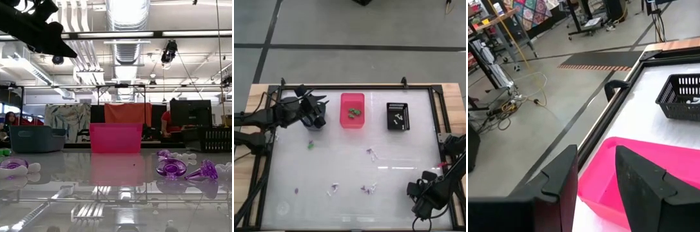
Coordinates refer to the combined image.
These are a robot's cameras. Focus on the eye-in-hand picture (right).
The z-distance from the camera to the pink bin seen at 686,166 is three hundred seventeen millimetres.
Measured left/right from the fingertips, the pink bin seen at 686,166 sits one hundred fifty-four millimetres to the right.
